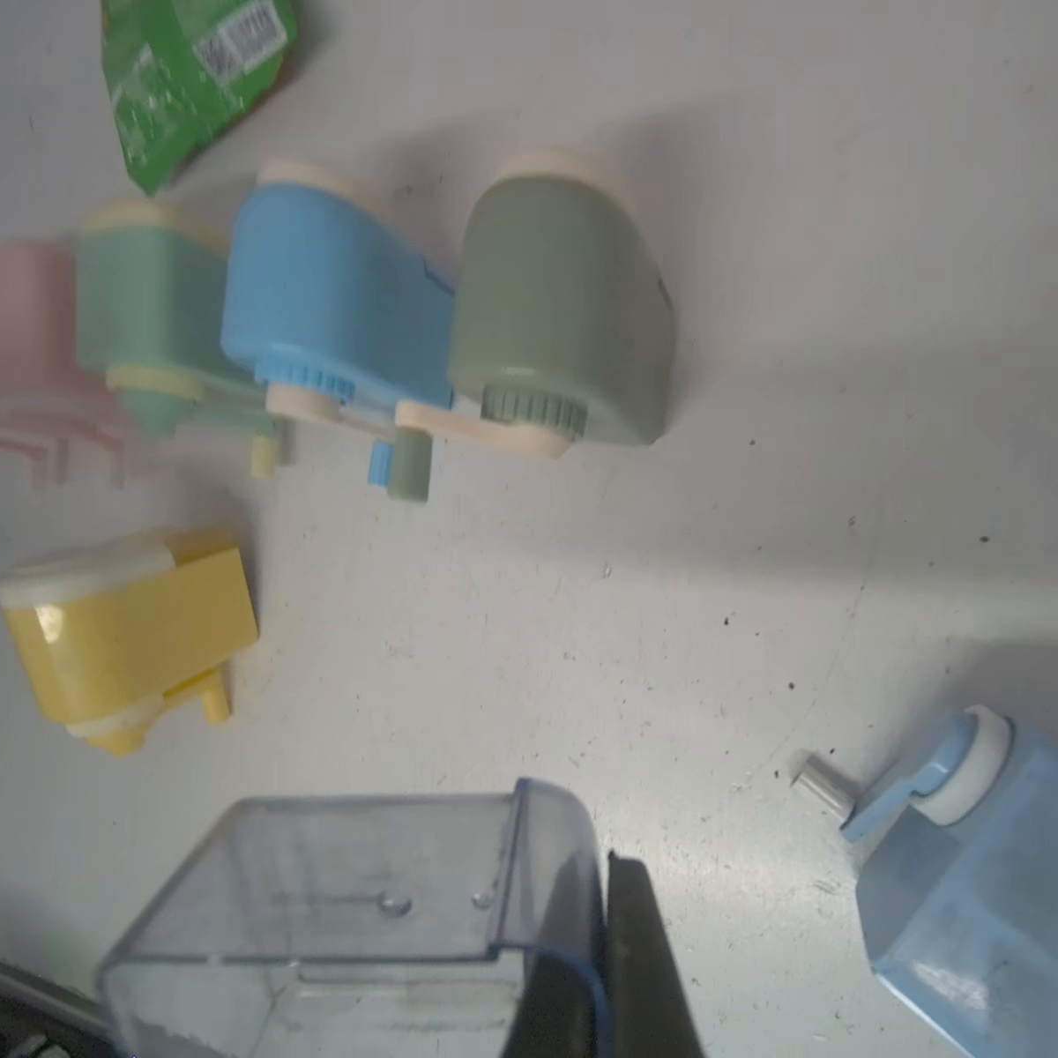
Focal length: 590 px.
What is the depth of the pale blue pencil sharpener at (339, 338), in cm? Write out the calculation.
Physical span ≈ 7.8 cm
Opposite edges: (285, 416), (406, 244)
Apparent span = √((406 - 285)² + (416 - 244)²) = 210 px
Distance from the camera = focal length × physical span / apparent span = 590 × 7.8 / 210 = 21.9 cm
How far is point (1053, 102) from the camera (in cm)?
19.6
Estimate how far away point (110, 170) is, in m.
0.356
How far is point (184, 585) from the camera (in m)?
0.268
